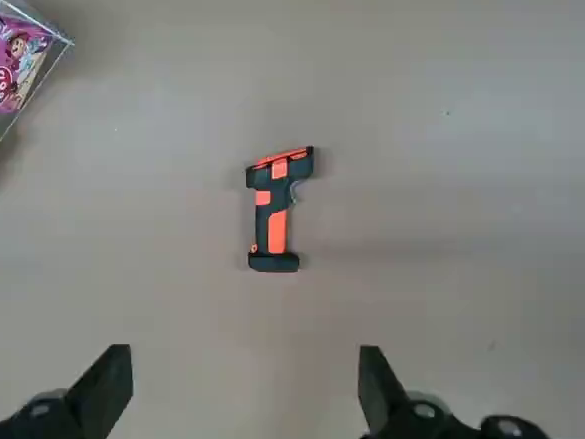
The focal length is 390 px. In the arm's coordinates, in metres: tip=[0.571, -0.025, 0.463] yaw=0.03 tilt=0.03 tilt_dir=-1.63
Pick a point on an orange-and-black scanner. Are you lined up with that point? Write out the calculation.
Orange-and-black scanner: pixel (273, 176)
Spot straight below the gripper: (268, 215)
Offset right in the image ≈ 0.009 m
Offset up in the image ≈ 0.060 m
Image right, in the arm's axes = (cos(yaw), sin(yaw)) = (cos(0.03), sin(0.03)) = (1.000, 0.030)
Image up, in the arm's axes = (-sin(yaw), cos(yaw)) = (-0.030, 1.000)
Move = offset right × image right + offset up × image up = 0.009 × (1.000, 0.030) + 0.060 × (-0.030, 1.000) = (0.007, 0.060) m
New position = tip + move = (0.571, -0.025) + (0.007, 0.060) = (0.578, 0.035) m
Distance to move = √(0.007² + 0.060²) = 0.060 m
Lined up (within 0.02 m)? 0.060 ≥ 0.02, so no
